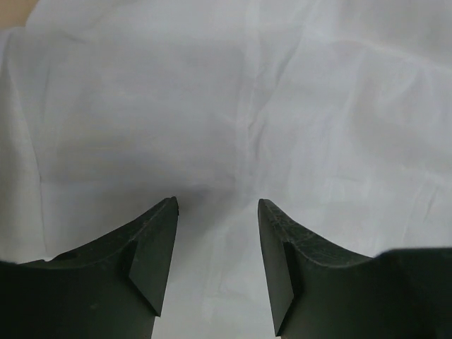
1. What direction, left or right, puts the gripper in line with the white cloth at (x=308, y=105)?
Right, I think.
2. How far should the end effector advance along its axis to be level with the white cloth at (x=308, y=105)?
Roughly 5.3 centimeters ahead of the tips.
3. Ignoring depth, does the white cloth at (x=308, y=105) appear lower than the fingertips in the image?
No.
